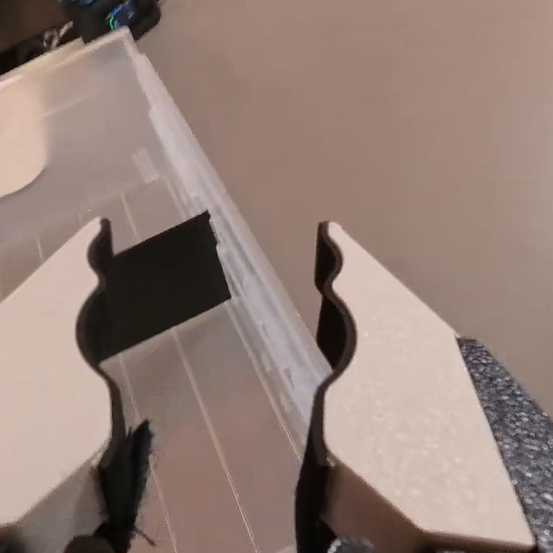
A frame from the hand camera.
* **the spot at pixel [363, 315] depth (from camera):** 100 millimetres
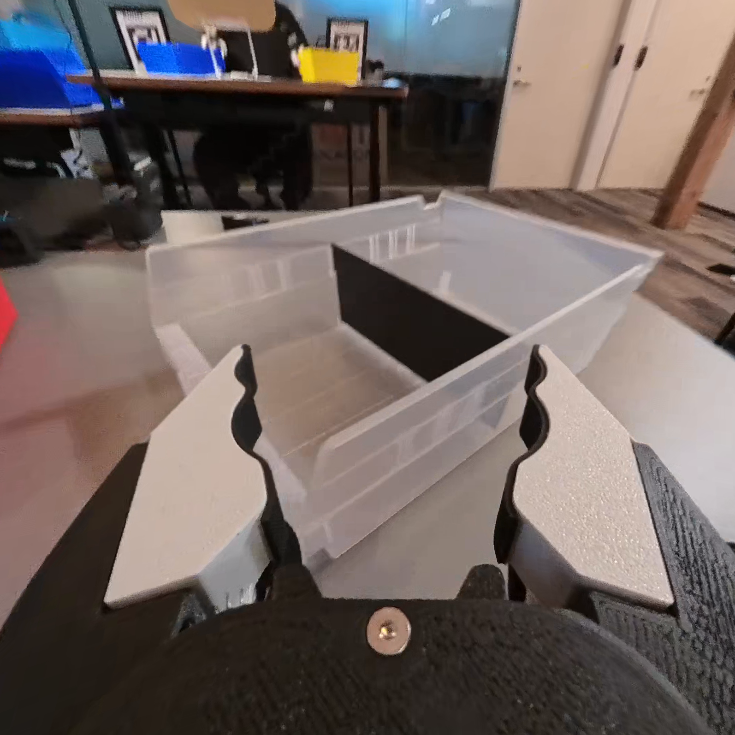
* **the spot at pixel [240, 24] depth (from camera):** 1347 millimetres
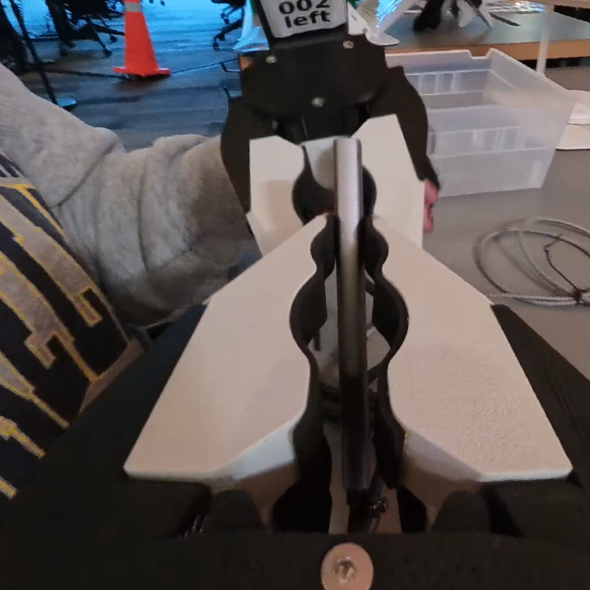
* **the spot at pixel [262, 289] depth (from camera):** 103 millimetres
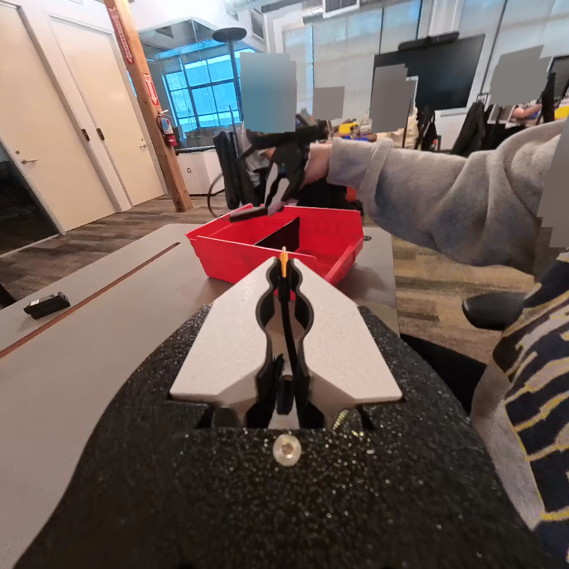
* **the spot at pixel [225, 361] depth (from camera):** 73 millimetres
